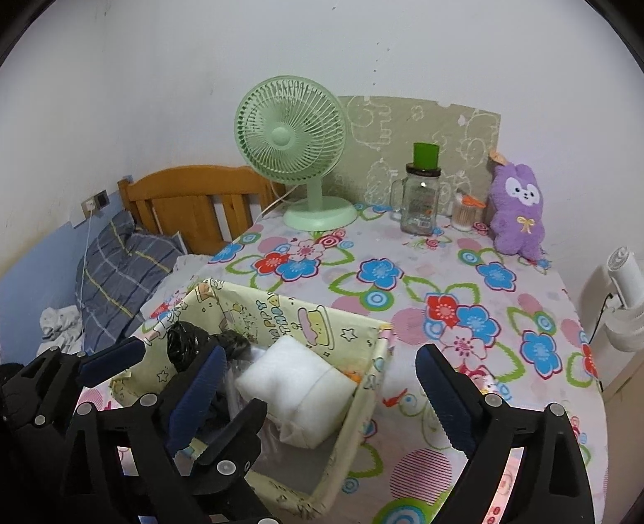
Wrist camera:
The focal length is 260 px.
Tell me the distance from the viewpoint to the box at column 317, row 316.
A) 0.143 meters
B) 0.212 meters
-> B)
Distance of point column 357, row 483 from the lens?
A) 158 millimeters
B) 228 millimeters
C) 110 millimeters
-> A)
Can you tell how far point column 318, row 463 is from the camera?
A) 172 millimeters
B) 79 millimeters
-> A)
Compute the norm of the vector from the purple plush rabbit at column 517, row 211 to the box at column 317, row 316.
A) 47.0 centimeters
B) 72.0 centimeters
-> A)
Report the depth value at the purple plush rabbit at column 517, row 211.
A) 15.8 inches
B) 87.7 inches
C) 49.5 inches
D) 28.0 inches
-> A)
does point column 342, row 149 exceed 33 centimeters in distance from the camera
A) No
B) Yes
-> B)
